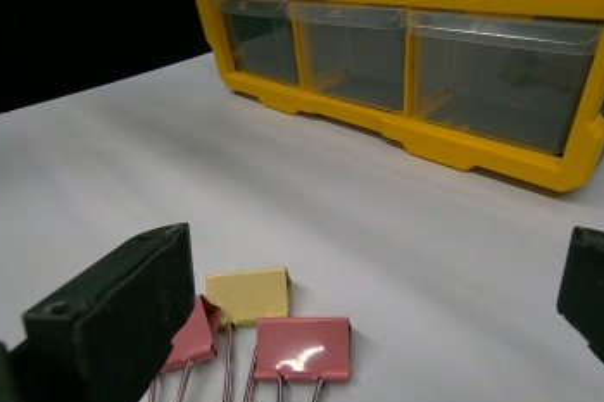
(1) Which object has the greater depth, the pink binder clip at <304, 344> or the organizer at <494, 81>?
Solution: organizer
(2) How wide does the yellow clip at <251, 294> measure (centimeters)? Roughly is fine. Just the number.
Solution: 3
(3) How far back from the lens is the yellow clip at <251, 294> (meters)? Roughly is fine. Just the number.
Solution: 0.19
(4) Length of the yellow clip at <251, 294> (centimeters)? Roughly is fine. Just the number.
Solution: 4
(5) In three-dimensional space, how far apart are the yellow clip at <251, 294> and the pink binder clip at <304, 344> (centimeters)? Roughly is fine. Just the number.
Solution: 4
